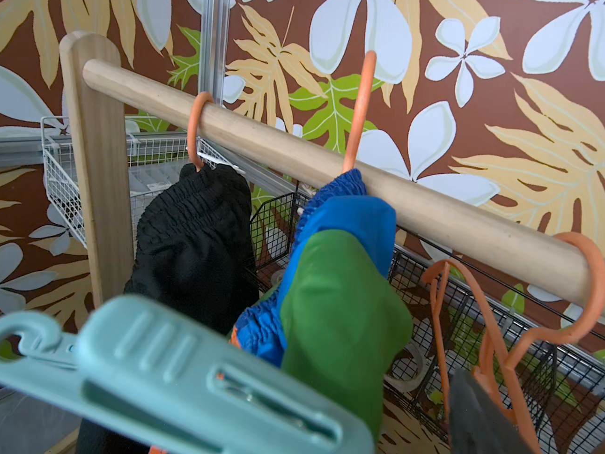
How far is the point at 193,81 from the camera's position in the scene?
2.197ft

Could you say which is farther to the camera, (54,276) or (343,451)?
(54,276)

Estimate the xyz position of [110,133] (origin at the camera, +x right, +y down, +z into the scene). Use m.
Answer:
(-0.204, -0.095, 0.366)

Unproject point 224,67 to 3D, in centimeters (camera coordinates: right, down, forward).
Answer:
(-15.6, -30.8, 66.7)

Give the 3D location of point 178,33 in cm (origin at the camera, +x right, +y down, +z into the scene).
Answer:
(-22.6, -33.4, 60.8)

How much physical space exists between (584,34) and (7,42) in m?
0.700

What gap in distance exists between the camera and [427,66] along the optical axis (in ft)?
1.308

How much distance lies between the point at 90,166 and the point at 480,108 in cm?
45.5

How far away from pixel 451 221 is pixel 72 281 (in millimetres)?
738

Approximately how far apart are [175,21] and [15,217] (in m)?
0.402

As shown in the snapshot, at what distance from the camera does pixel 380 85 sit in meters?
0.450

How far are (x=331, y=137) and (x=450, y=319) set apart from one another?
0.336m

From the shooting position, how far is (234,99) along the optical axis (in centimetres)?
67.1

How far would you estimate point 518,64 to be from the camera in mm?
332

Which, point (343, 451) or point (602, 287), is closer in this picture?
point (343, 451)

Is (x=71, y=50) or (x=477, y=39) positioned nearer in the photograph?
(x=71, y=50)

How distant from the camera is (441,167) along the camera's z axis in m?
0.422

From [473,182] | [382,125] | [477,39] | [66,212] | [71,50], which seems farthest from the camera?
[66,212]

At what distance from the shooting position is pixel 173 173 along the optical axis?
25.68 inches

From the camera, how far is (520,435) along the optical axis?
6.6 cm

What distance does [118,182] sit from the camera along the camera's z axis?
1.293 feet

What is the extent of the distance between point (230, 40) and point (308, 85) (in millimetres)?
217

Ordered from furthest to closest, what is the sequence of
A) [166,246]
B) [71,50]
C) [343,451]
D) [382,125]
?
[382,125] → [71,50] → [166,246] → [343,451]
